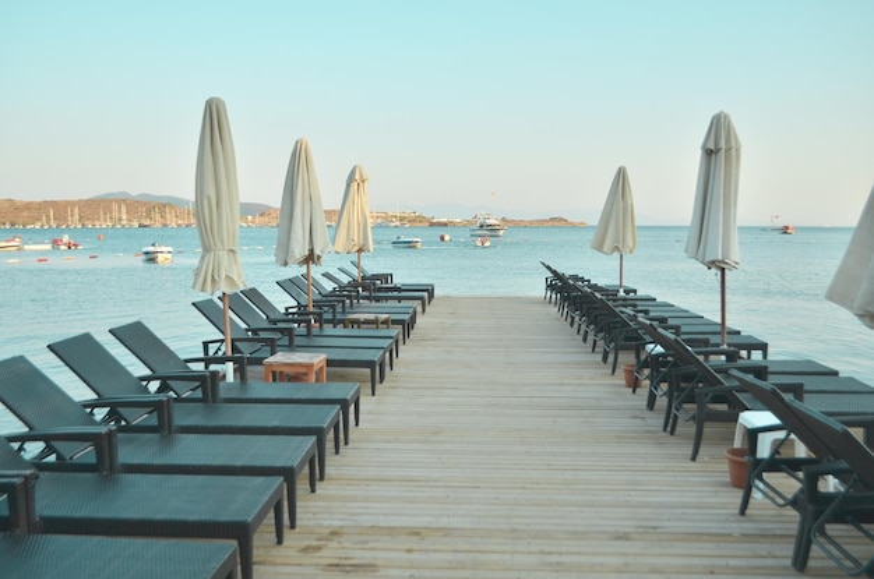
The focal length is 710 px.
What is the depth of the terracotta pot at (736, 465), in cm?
394.9
